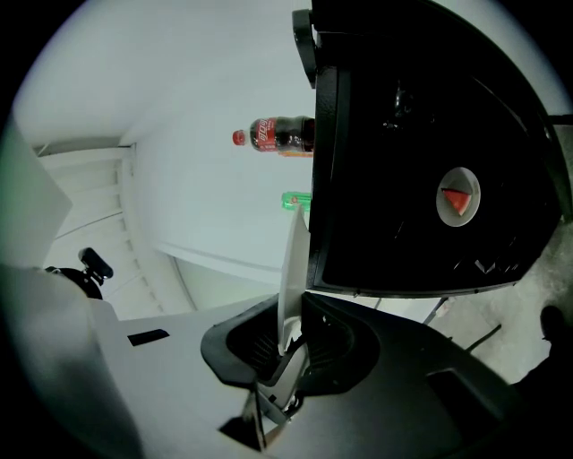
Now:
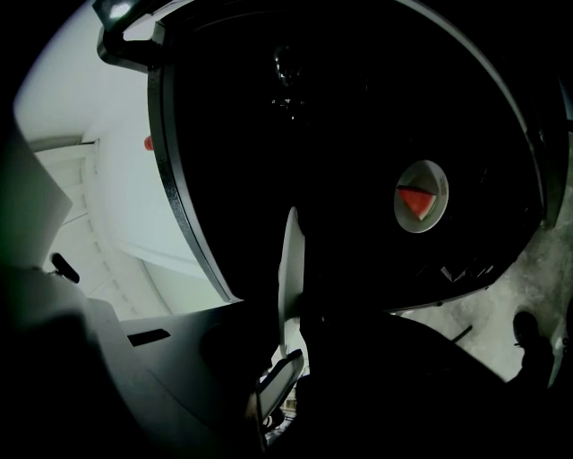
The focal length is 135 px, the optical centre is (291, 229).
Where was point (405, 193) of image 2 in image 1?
[448, 192]
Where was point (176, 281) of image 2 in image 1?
[207, 278]
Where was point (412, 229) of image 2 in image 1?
[452, 223]
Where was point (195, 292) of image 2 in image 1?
[225, 289]
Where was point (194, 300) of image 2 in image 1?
[223, 298]
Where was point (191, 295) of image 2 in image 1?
[220, 292]
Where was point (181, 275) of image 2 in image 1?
[213, 272]
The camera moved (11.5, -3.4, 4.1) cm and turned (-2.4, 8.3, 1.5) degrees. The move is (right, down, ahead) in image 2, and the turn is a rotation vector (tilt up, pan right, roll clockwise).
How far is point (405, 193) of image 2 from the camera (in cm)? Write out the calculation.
Same point in image 1: (448, 192)
Lens distortion: too large to triangulate
Depth by eye ≈ 19.4 cm
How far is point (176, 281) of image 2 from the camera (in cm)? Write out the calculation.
Same point in image 1: (207, 278)
Lens distortion: too large to triangulate
Depth by eye ≈ 97.7 cm
